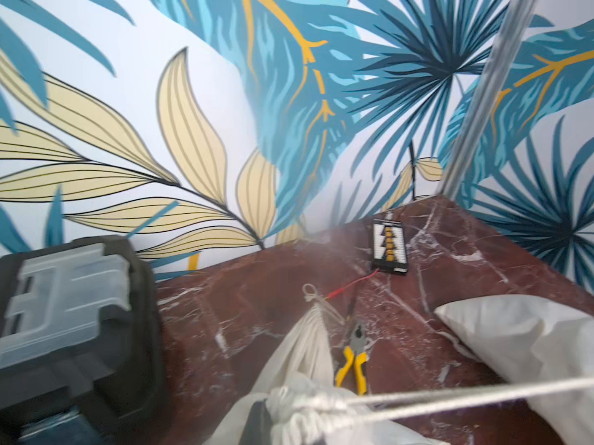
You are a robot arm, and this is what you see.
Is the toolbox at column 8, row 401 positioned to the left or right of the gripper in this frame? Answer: Left
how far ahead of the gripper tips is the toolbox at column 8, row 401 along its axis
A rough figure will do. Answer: 0.09 m
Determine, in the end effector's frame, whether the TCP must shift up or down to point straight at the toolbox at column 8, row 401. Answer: Down
